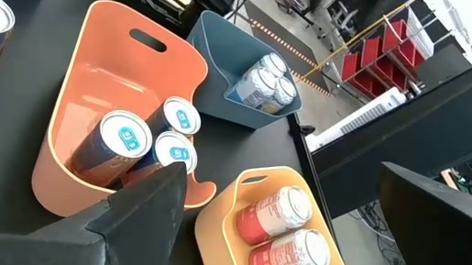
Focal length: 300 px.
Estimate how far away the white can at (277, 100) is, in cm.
67.9
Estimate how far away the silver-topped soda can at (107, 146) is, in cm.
27.0
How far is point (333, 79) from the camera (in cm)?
428.2
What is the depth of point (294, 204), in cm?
44.9
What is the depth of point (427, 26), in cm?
376.9
